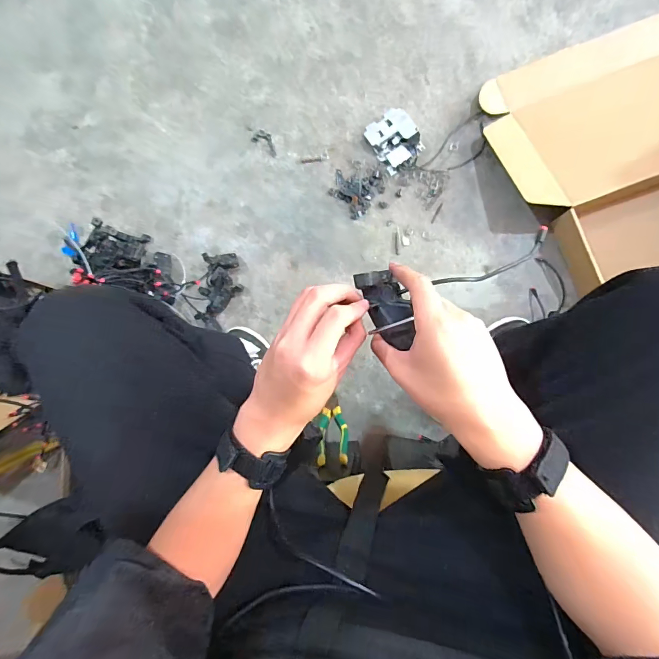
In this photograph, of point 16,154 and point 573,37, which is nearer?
point 573,37

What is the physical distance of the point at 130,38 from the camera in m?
0.89

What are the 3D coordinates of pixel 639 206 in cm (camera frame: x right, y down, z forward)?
(66.0, -26.3, 77.7)

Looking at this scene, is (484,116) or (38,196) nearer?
(484,116)

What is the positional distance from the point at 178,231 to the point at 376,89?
0.56 m

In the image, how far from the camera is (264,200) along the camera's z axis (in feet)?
2.76

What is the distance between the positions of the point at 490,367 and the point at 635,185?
65.9cm

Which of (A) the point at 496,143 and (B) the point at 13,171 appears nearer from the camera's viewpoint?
(A) the point at 496,143

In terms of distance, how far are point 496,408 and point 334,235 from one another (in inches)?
24.58

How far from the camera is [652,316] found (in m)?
0.31

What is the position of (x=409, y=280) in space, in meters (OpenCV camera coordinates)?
(0.063, -0.039, 0.287)

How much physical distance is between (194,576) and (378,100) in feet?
3.00

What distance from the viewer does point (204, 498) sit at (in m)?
0.32

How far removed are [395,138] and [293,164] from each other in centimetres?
23.5

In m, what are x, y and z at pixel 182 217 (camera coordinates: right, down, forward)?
(-0.350, -0.267, 0.868)

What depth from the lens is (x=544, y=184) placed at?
0.71 meters

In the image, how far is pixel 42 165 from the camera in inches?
36.08

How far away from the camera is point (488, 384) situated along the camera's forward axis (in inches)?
10.76

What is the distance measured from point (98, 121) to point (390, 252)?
0.79 meters

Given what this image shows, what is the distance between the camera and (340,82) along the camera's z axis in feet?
2.69

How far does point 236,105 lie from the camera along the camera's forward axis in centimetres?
85.3
